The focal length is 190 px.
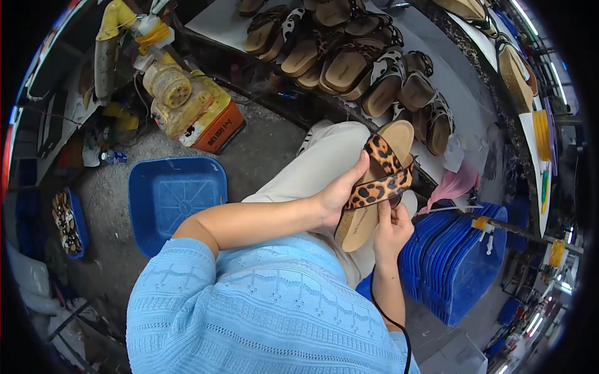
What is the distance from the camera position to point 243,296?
15.9cm

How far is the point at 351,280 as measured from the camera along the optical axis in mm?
442

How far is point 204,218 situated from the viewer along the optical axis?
287mm

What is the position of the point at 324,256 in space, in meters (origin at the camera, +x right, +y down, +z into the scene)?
(0.055, 0.130, 0.374)

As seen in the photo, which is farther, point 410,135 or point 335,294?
point 410,135

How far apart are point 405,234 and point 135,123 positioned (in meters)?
1.266

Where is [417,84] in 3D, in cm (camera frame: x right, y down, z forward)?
(34.0, -30.7, 40.6)

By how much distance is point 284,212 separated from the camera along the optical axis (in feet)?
0.962

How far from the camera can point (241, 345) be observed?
116mm

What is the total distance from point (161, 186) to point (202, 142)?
1.654 feet

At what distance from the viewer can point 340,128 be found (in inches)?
18.98

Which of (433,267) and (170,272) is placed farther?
(433,267)

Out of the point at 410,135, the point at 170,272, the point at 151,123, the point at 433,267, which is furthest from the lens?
the point at 151,123

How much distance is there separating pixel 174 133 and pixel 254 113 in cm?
48.1

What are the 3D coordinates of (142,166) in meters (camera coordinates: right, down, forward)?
(-0.810, -0.133, 0.758)

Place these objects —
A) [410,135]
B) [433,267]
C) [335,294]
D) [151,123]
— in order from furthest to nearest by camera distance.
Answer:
[151,123] → [433,267] → [410,135] → [335,294]

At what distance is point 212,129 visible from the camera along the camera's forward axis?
0.632m

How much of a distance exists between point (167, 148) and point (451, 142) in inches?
52.99

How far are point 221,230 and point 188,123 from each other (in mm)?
471

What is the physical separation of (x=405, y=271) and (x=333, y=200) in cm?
88.9

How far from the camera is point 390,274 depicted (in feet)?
0.999

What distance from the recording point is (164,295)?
123 millimetres

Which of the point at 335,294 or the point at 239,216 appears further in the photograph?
the point at 239,216
